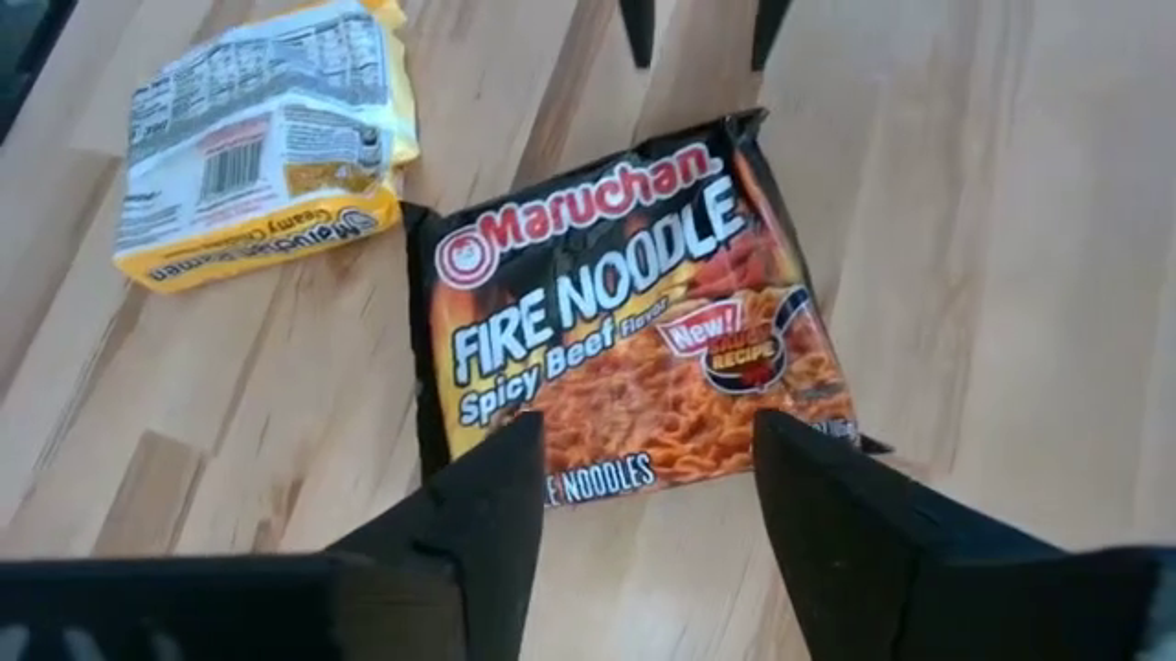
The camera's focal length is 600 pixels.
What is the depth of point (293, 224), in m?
0.237
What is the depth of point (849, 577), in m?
0.073
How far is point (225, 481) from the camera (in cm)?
24.1
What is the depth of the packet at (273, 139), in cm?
25.4
